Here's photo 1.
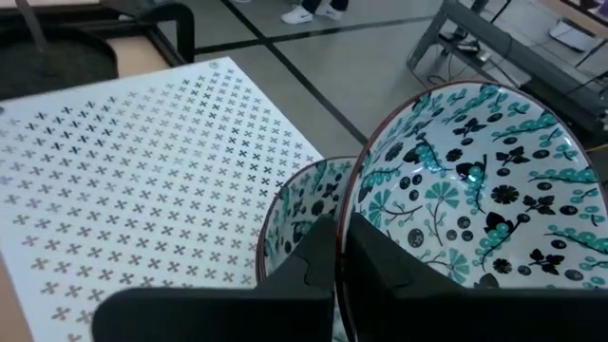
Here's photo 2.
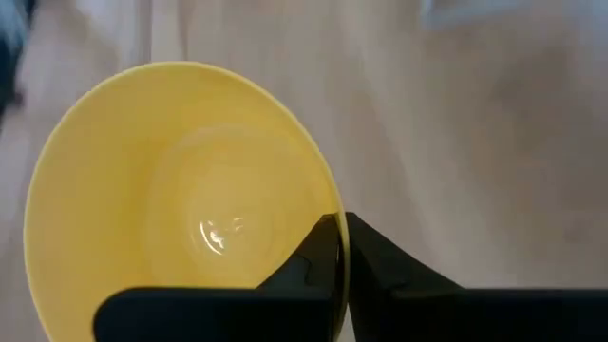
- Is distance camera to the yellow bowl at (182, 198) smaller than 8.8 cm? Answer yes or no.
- No.
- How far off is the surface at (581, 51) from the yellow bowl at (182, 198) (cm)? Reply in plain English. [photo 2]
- I'd say 35.6 cm.
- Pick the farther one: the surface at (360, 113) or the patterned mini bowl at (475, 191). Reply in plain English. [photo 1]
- The surface at (360, 113) lies farther out.
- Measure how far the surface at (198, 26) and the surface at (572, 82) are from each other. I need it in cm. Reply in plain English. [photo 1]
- That's roughly 222.2 cm.
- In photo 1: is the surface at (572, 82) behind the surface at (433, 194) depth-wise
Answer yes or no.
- Yes.
